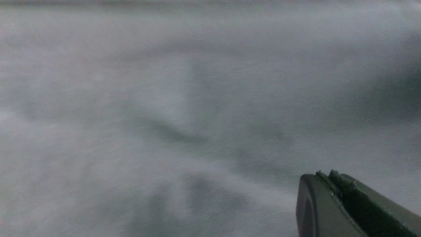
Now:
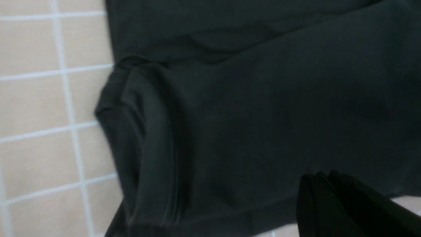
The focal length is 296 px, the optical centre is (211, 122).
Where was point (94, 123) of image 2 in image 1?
out of view
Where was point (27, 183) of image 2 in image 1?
out of view
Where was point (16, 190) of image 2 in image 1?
out of view
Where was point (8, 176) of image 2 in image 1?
out of view
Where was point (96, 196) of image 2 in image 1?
out of view
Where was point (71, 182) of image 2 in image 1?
out of view
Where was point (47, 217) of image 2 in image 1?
out of view
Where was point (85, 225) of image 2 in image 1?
out of view
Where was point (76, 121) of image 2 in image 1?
out of view
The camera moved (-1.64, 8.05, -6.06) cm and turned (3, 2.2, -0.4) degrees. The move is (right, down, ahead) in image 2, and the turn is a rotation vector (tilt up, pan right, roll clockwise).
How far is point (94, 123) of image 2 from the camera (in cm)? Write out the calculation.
Same point in image 1: out of view, so can't triangulate
Depth ≈ 21.2 cm
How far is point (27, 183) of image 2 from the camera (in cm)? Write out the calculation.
Same point in image 1: out of view, so can't triangulate
Depth ≈ 19.4 cm
